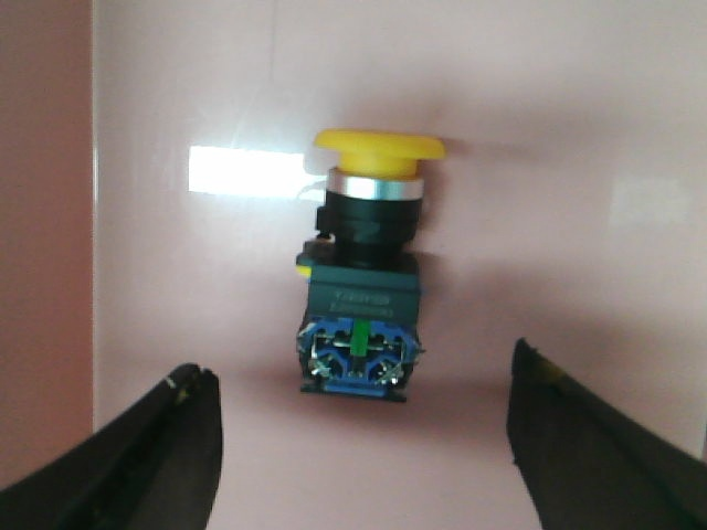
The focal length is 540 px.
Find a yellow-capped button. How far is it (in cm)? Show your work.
Pixel: (371, 154)
Edges: (377, 178), (381, 131)
Size in the image = sqrt((381 - 377)^2 + (178 - 131)^2) = 47 px
Real size: about 1.3 cm
Depth = focal length * real size / size in the image = 540 * 1.3 / 47 = 14.9 cm
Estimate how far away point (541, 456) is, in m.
0.098
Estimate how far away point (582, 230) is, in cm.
18.4
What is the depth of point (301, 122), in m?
0.179
